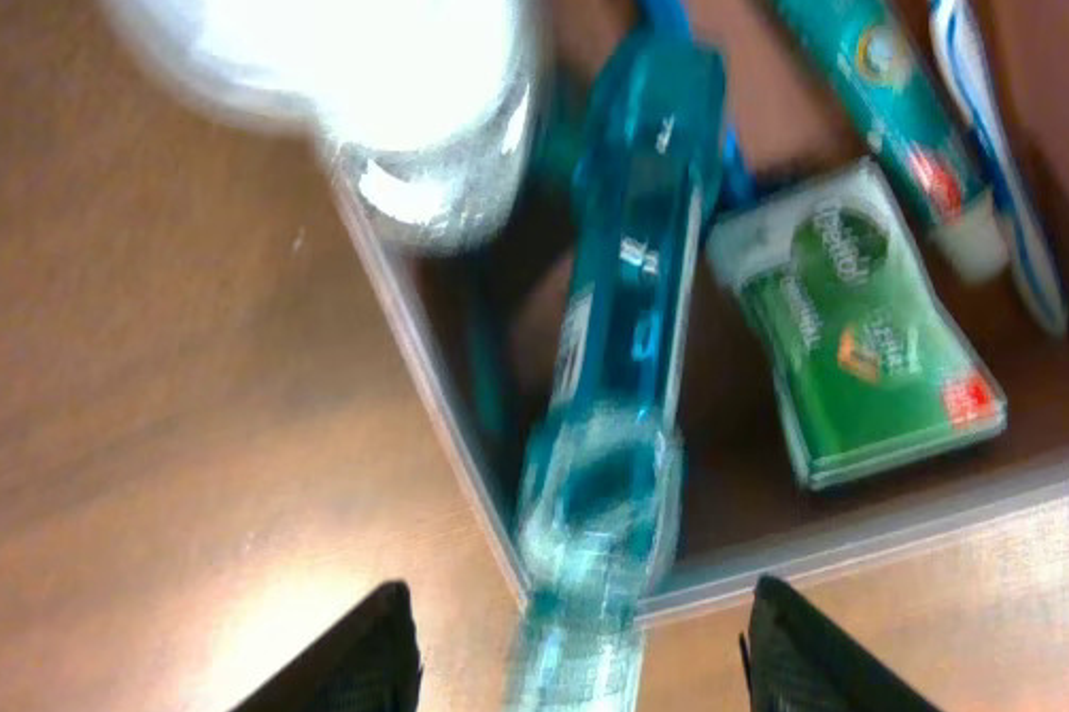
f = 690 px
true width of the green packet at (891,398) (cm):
5.2
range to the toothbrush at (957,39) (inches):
8.4
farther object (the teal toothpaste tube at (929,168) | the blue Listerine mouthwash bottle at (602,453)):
teal toothpaste tube
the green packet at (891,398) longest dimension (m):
0.092
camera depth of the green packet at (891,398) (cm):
19.3
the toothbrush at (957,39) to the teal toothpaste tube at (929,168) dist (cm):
4.0
